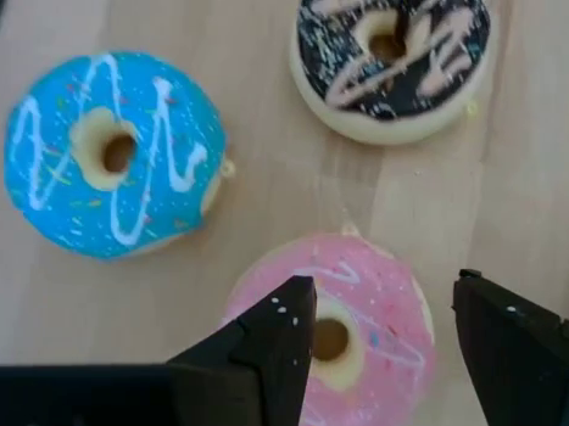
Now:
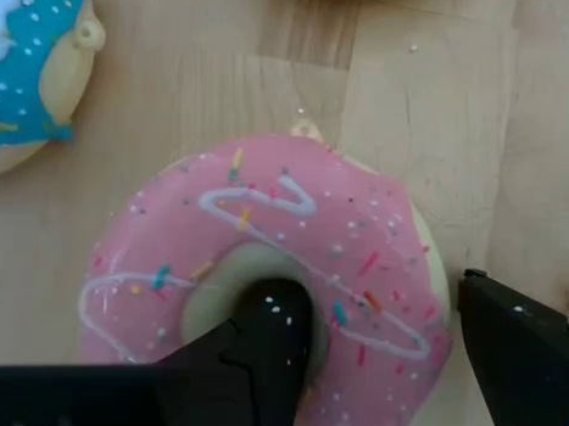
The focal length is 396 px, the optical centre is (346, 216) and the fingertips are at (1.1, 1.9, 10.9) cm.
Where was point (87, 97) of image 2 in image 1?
[216, 202]
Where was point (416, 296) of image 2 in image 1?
[416, 330]
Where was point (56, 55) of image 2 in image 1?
[211, 183]
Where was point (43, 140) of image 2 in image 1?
[193, 228]
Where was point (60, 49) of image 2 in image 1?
[213, 180]
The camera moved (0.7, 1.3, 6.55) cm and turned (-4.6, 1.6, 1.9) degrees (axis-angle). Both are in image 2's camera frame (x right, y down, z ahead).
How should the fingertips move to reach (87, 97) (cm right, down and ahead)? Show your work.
In image 1: (216, 202)
Lens distortion: small
With the camera's turn undone = (216, 202) rotated by (4.6, -1.6, -1.9) degrees = (202, 174)
Parallax in x = 202 - 87 = 115 px
Pixels from centre = 202 - 346 = -144 px
Depth = (focal length × move right - pixels from centre × move ahead) / parallax = (396 × 0.7 - (-144) × 6.55) / 115 = (277.2 - (-943.2)) / 115 = 1220.4 / 115 = 10.6 cm
Right of the camera = (x - centre x) × depth / focal length = (87 - 346) × 10.6 / 396 = -6.9 cm
Down from the camera = (y - centre y) × depth / focal length = (97 - 216) × 10.6 / 396 = -3.2 cm
Offset = (right, down, depth) - fingertips = (-6.9, -3.2, 10.6) - (1.1, 1.9, 10.9) = (-8.0, -5.1, -0.3) cm
Would the fingertips close on that exact spot? no
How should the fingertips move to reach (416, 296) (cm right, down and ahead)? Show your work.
In image 1: (416, 330)
Lens distortion: small
With the camera's turn undone = (416, 330) rotated by (4.6, -1.6, -1.9) degrees = (407, 294)
Parallax in x = 407 - 416 = -9 px, too small to triangulate
Depth by eye ≈ 8.6 cm
Right of the camera = (x - centre x) × depth / focal length = (416 - 346) × 8.6 / 396 = 1.5 cm
Down from the camera = (y - centre y) × depth / focal length = (296 - 216) × 8.6 / 396 = 1.7 cm
Offset = (right, down, depth) - fingertips = (1.5, 1.7, 8.6) - (1.1, 1.9, 10.9) = (0.4, -0.2, -2.3) cm
Would the fingertips close on that exact spot? yes
